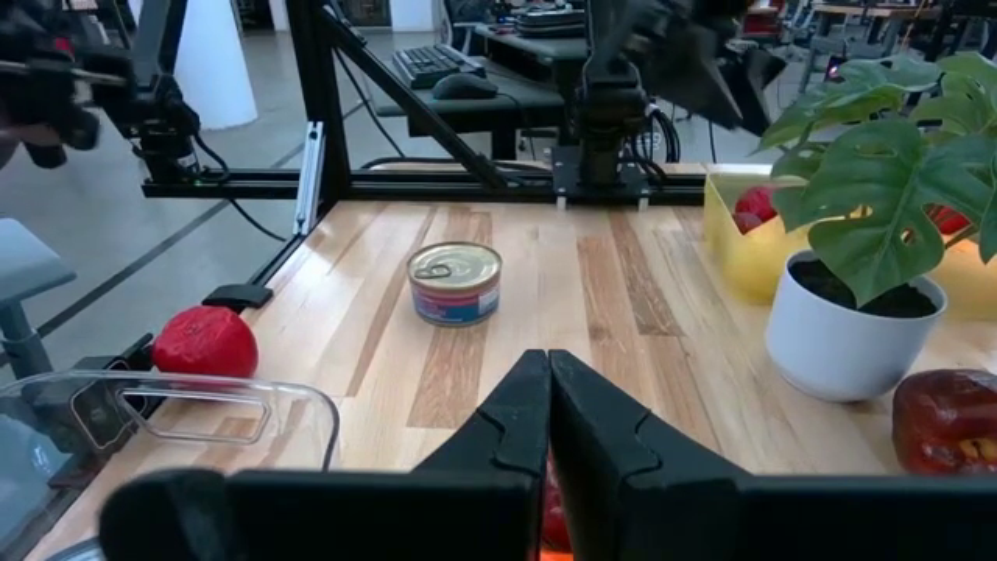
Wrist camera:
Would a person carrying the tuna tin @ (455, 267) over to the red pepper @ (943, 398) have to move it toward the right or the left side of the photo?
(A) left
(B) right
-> B
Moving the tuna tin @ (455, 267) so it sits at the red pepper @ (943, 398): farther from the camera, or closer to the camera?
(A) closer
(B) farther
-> A
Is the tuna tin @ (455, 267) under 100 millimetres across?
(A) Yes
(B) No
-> A
